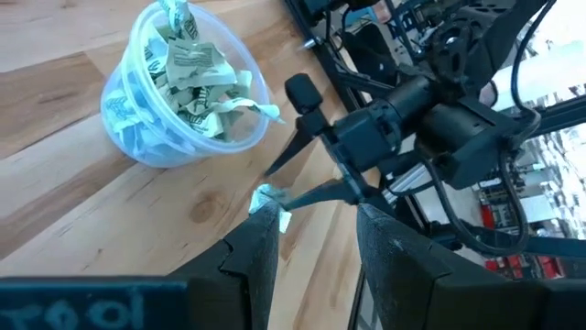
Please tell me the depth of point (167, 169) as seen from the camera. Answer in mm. Maybe 248 millimetres.
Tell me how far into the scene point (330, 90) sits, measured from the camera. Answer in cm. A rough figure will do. Around 56 centimetres.
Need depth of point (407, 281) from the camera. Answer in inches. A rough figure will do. 3 inches from the camera.
